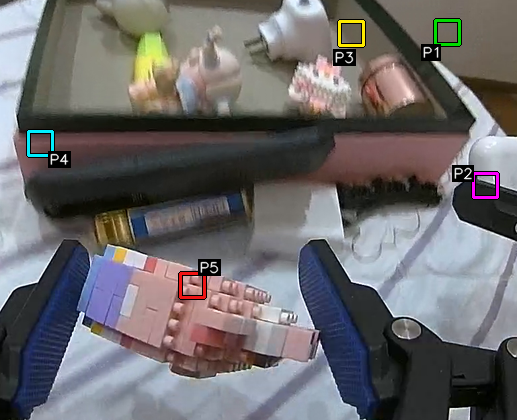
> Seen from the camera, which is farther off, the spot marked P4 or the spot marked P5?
The spot marked P4
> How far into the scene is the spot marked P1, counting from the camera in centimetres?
160.4 cm
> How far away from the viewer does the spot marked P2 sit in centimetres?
15.4 cm
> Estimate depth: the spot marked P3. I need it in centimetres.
37.4 cm
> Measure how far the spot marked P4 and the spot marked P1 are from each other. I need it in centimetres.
188.1 cm
